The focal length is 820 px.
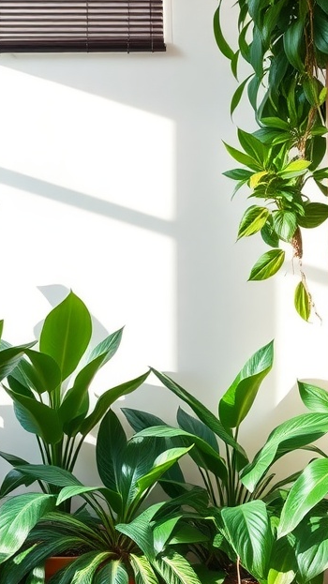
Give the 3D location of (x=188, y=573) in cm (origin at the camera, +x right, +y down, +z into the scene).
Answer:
(6, 71, 207)

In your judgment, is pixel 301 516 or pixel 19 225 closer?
pixel 301 516

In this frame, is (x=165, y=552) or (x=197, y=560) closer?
(x=165, y=552)

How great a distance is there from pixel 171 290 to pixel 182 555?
0.82 meters

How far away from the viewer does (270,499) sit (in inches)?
89.3

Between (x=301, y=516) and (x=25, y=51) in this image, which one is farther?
(x=25, y=51)

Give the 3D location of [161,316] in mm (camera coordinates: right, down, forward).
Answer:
(-8, 78, 2615)

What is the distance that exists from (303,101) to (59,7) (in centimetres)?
84

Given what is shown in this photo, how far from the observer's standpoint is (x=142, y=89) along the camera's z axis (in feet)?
8.58

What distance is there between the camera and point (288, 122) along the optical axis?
93.8 inches

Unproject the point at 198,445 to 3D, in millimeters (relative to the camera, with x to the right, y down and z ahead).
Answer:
(94, 423, 2251)

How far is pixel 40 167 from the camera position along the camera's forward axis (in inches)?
102

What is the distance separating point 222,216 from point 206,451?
30.8 inches

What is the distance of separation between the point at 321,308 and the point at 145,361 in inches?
23.4

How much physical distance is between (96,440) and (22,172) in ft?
2.87

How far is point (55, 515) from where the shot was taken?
7.06 ft

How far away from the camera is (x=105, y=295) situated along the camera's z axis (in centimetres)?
261

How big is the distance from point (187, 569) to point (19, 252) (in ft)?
3.61

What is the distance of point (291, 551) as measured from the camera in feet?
6.78

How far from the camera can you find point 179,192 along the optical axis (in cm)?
262

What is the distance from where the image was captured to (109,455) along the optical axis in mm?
2376
